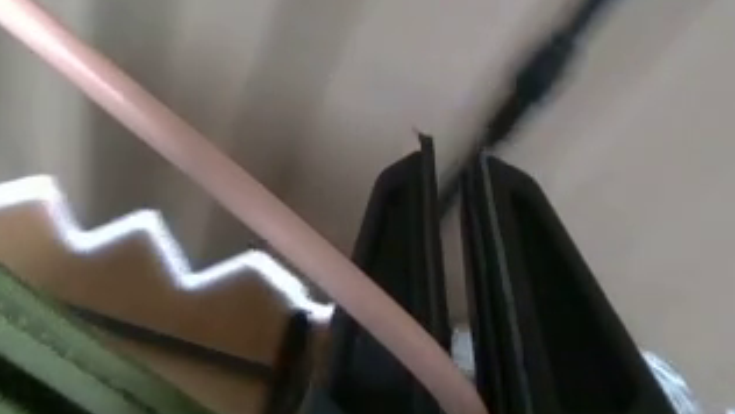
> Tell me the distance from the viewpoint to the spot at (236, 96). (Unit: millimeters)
1012 mm
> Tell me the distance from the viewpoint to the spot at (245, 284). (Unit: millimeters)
1219 mm
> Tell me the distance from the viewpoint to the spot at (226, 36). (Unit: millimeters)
914 mm
